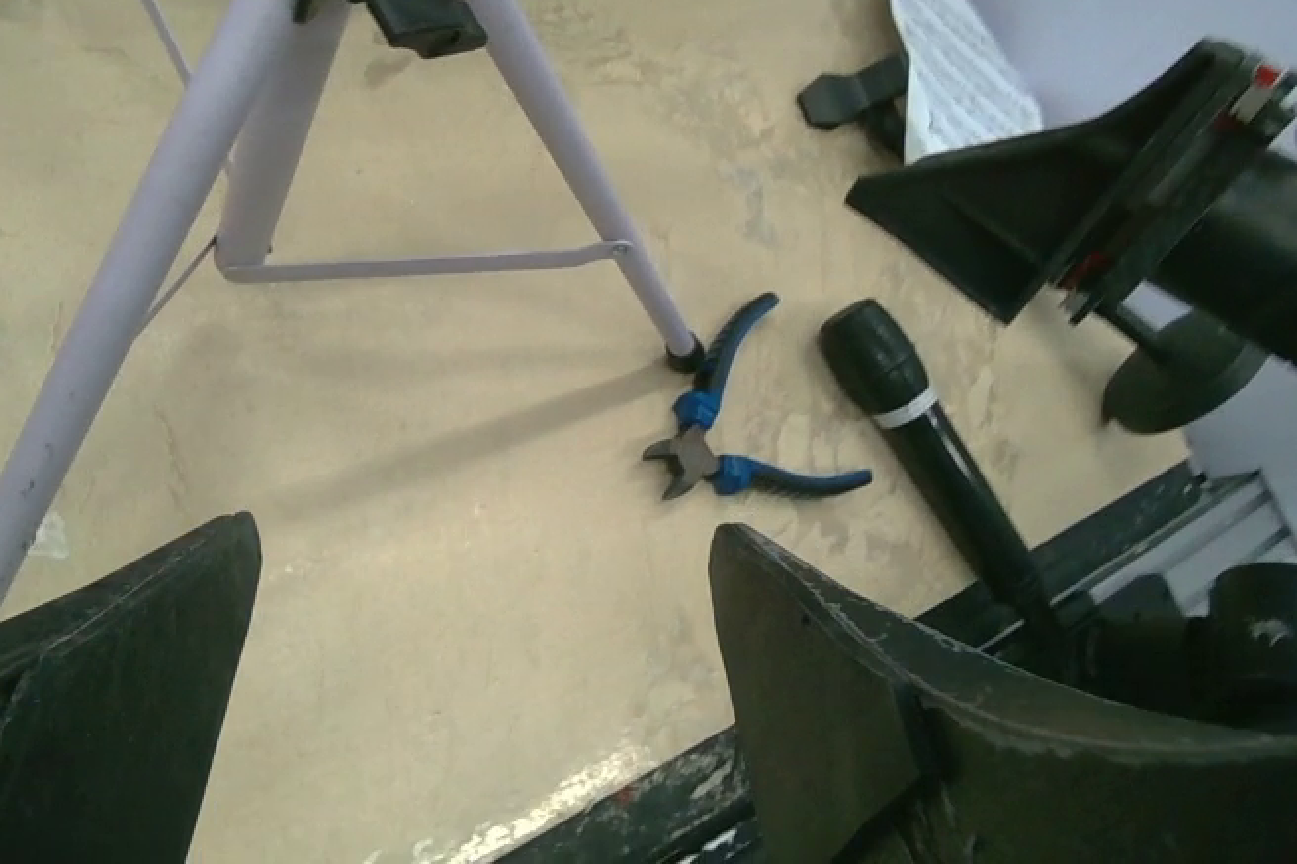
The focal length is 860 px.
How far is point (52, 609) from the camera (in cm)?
9.9
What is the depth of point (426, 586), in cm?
37.1
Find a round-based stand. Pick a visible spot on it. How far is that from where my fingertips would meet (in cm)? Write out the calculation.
Where the fingertips would meet: at (482, 534), depth ≈ 14.8 cm
Round-based stand: at (1193, 364), depth ≈ 56.3 cm
Forward = object depth - fingertip depth = 56.3 - 14.8 = 41.5 cm
Right of the fingertips ≈ 45.3 cm
Down from the fingertips ≈ -4.3 cm
Straight-line distance = √(forward² + right² + down²) = √(41.5² + 45.3² + (-4.3)²) = 61.6 cm
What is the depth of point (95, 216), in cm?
35.9
